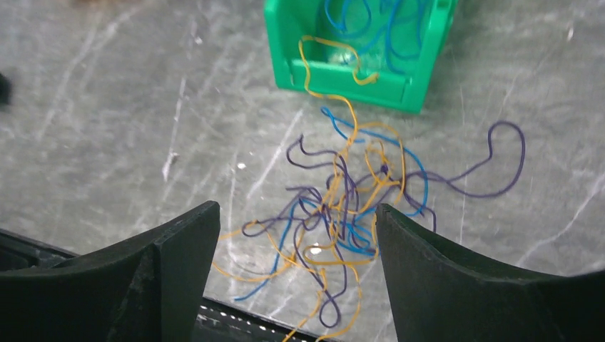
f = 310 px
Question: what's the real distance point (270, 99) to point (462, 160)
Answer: ~17.8 centimetres.

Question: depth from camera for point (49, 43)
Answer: ~38.3 centimetres.

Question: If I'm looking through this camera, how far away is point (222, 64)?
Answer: ~31.4 centimetres.

